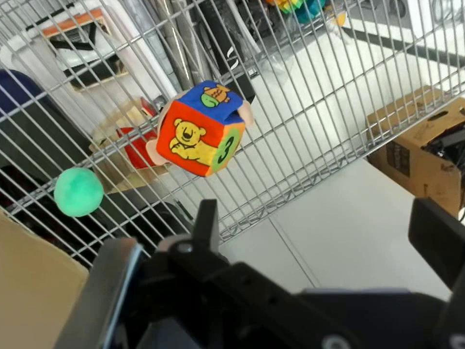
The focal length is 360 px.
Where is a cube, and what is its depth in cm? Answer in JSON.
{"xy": [199, 131], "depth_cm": 43.9}
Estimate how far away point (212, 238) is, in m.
0.13
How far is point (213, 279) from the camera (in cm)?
9.5
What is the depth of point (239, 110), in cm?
48.1
